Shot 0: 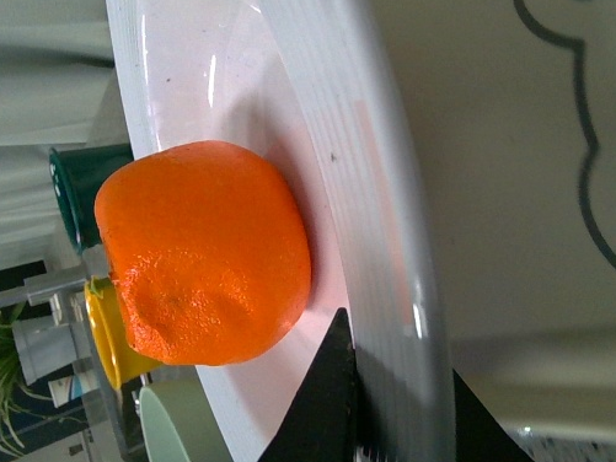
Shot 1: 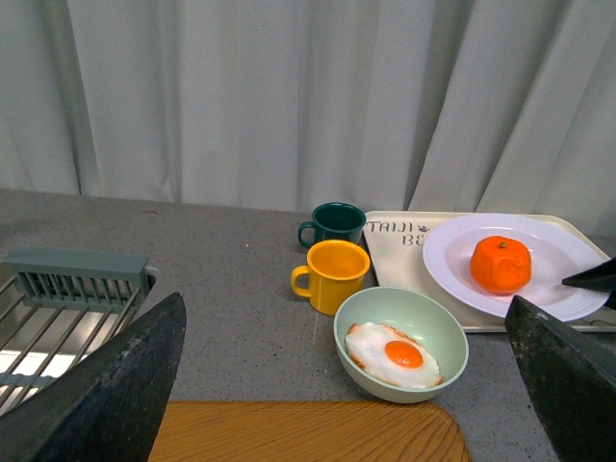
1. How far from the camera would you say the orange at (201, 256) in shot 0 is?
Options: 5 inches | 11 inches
5 inches
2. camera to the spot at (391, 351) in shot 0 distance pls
3 inches
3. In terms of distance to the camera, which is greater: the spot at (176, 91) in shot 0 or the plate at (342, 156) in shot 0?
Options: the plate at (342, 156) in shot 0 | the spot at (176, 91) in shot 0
the spot at (176, 91) in shot 0
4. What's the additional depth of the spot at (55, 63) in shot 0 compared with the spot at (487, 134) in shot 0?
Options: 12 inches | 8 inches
12 inches
